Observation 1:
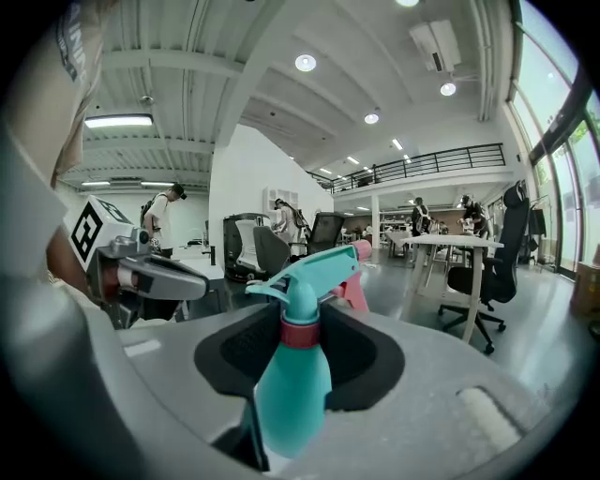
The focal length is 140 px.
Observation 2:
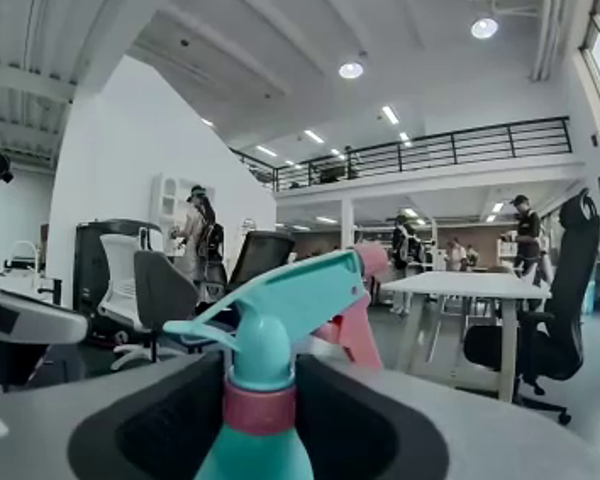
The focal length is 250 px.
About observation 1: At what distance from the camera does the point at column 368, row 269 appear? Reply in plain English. Approximately 2.63 m.
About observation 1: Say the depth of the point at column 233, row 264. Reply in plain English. The depth is 2.11 m.
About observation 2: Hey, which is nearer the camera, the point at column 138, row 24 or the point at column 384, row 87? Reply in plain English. The point at column 138, row 24 is nearer.
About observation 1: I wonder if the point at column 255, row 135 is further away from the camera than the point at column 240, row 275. Yes
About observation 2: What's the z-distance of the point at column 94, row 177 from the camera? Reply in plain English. 1.95 m from the camera.
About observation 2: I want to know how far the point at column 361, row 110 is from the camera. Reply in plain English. It's about 6.45 m away.
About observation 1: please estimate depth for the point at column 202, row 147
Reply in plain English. Roughly 2.20 m from the viewpoint.
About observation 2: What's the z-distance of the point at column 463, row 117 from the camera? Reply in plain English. Roughly 5.28 m from the viewpoint.
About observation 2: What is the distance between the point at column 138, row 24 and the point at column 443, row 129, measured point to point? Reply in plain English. That's roughly 6.44 m.
